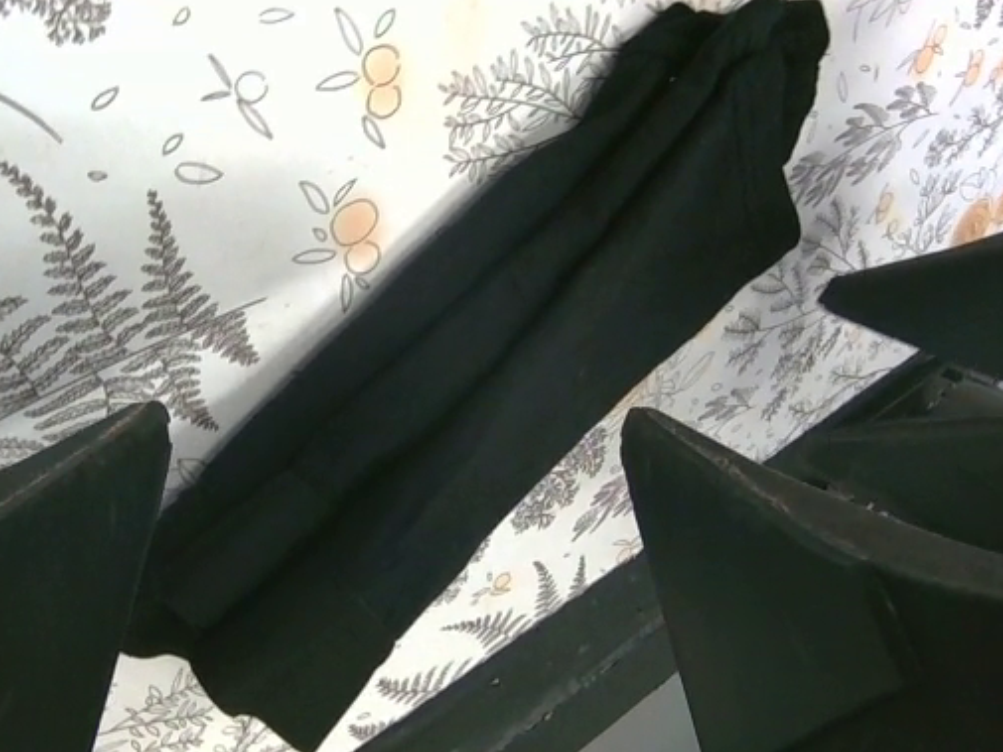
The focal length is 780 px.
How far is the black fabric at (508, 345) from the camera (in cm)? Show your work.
Actual size ≈ 26.2 cm
Endpoints: (197, 672), (822, 17)
Apparent size = √((822 - 197)² + (672 - 17)²) = 905 px
Depth = focal length · actual size / apparent size = 780 · 26.2 / 905 = 22.6 cm
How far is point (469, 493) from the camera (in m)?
0.220
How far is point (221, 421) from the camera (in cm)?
19.0
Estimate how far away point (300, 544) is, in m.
0.199
